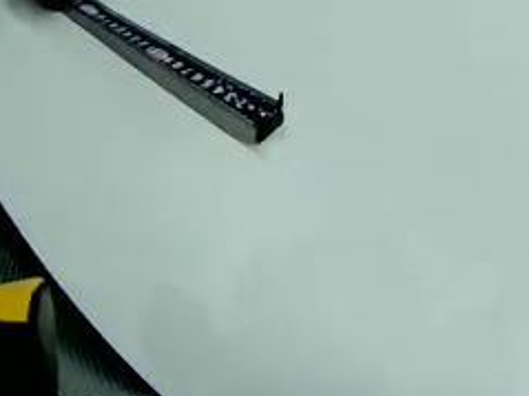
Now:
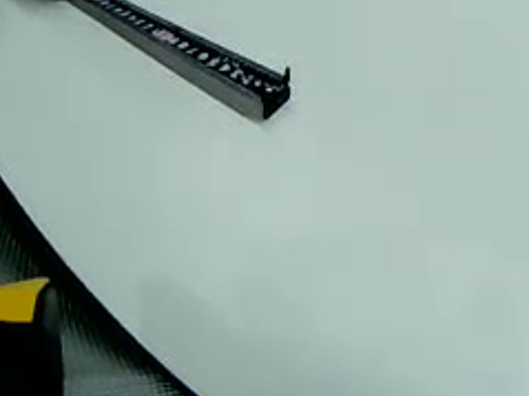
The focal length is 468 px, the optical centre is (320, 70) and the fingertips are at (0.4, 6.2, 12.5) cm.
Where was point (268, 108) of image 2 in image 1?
[261, 133]
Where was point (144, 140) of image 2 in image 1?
[137, 161]
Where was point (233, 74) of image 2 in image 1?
[227, 96]
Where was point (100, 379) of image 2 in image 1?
out of view
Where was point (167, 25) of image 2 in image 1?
[162, 43]
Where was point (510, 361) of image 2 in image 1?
[503, 379]
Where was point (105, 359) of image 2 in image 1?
[96, 381]
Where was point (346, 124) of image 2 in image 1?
[339, 149]
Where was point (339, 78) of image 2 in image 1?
[335, 97]
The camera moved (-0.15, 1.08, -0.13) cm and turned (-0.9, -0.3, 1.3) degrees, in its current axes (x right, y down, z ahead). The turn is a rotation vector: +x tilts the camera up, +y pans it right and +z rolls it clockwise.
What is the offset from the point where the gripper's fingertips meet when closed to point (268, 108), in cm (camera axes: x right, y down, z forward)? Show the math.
Same point in image 1: (261, 133)
Lens distortion: small
Without the rotation = (261, 133) rotated by (0.9, 0.3, -1.3) degrees = (265, 127)
Shift in y = 127 - 108 = 19 px
Pixels from centre = 127 - 70 = 57 px
Depth = (focal length * move down - pixels from centre * move ahead) / shift = (468 * 1.08 - 57 * (-0.13)) / 19 = (505.44 - (-7.41)) / 19 = 512.85 / 19 = 27.0 cm
Right of the camera = (x - centre x) * depth / focal length = (268 - 320) * 27.0 / 468 = -3.0 cm
Down from the camera = (y - centre y) * depth / focal length = (108 - 70) * 27.0 / 468 = 2.2 cm
From the fingertips = (right, down, depth) - fingertips = (-3.0, 2.2, 27.0) - (0.4, 6.2, 12.5) = (-3.4, -4.0, 14.5) cm
If I closed now, would that point be between the fingertips? no
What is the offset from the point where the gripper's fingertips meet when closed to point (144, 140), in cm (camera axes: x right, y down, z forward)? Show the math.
Same point in image 1: (137, 161)
Lens distortion: too large to triangulate
Estimated depth ~ 25.9 cm
Right of the camera ~ -10.3 cm
Down from the camera ~ 4.1 cm
From the fingertips = (right, down, depth) - fingertips = (-10.3, 4.1, 25.9) - (0.4, 6.2, 12.5) = (-10.7, -2.1, 13.4) cm
If I closed now, would that point be between the fingertips? no
